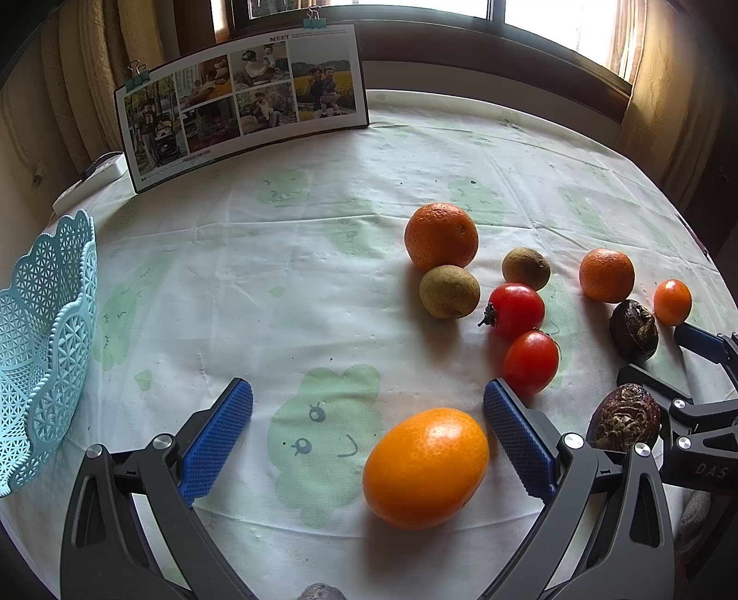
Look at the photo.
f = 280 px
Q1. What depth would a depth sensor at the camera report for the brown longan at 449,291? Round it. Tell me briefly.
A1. Roughly 5 inches.

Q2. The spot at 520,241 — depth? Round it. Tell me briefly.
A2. Looks like 7 inches.

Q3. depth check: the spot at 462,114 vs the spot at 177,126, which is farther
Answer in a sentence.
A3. The spot at 462,114 is more distant.

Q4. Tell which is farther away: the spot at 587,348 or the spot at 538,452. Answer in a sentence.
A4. The spot at 587,348 is further away.

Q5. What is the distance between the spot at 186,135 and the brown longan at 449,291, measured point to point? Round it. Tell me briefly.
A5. About 12 inches apart.

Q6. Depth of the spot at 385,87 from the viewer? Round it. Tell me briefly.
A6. Approximately 21 inches.

